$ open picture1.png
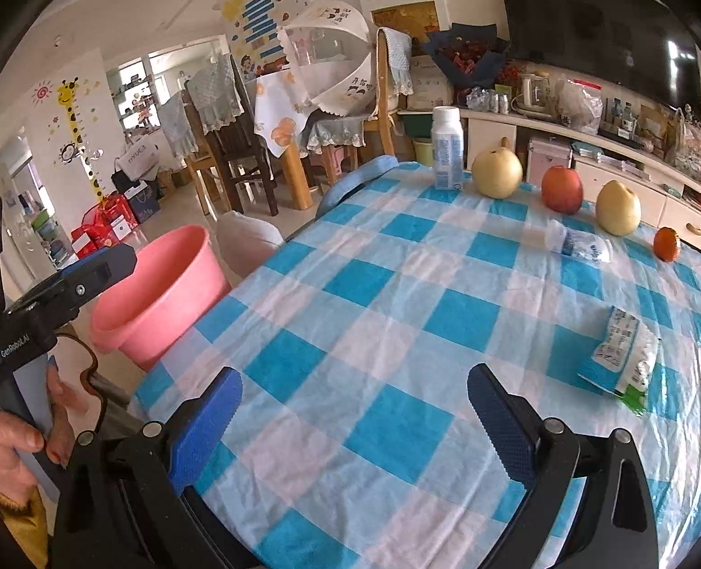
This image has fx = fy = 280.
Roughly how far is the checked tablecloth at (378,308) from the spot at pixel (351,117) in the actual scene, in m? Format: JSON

{"answer_m": 1.346}

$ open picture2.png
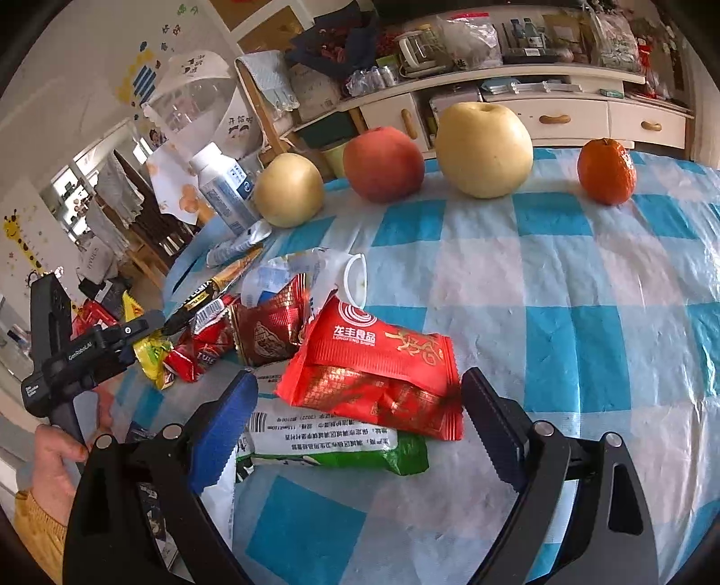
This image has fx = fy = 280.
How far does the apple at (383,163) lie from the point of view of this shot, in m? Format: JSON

{"answer_m": 0.216}

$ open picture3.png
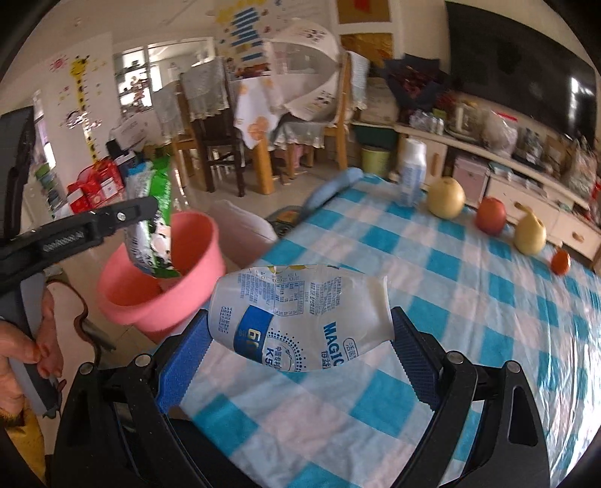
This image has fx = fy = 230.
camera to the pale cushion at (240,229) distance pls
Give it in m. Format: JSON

{"answer_m": 0.412}

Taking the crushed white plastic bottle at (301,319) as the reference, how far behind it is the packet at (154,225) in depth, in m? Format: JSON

{"answer_m": 0.057}

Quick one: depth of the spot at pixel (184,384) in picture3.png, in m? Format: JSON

{"answer_m": 0.074}

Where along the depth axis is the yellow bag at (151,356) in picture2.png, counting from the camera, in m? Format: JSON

{"answer_m": 0.186}

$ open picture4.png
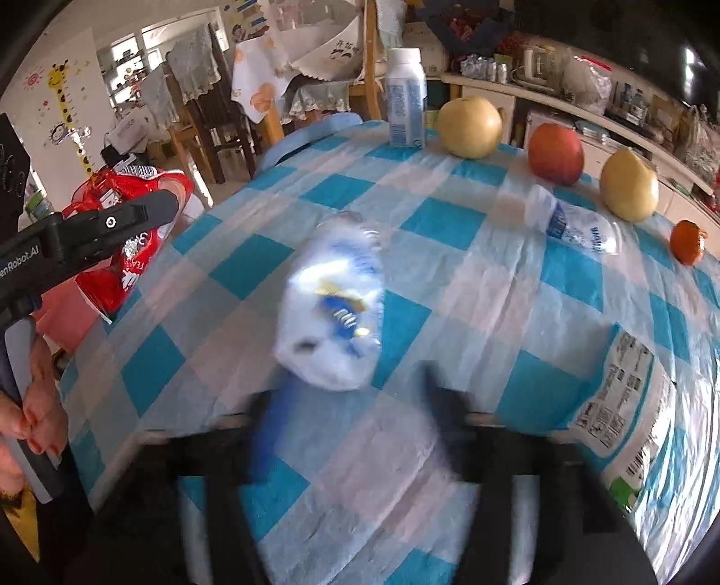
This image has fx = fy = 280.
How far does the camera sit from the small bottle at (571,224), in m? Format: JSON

{"answer_m": 0.165}

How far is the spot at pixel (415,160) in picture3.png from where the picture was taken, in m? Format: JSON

{"answer_m": 0.371}

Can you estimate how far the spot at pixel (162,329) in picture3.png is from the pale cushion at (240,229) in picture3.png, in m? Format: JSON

{"answer_m": 0.226}

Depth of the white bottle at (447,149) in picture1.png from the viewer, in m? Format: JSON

{"answer_m": 0.369}

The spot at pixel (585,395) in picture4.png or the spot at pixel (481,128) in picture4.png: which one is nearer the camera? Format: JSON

{"answer": "spot at pixel (585,395) in picture4.png"}

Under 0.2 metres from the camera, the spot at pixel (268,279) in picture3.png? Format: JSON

{"answer": true}

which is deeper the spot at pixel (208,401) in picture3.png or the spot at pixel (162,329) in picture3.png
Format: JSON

{"answer": "spot at pixel (162,329) in picture3.png"}

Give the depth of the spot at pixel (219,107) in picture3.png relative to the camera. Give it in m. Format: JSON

{"answer_m": 1.033}

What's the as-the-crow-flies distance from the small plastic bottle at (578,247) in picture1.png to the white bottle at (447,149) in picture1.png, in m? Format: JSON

{"answer_m": 0.235}

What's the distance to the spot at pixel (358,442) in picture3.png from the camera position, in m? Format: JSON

{"answer_m": 0.146}

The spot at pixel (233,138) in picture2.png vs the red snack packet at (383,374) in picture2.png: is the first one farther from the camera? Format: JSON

{"answer": true}

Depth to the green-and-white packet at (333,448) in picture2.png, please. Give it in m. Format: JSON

{"answer_m": 0.103}

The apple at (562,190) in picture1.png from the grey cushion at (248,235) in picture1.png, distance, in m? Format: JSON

{"answer_m": 0.476}

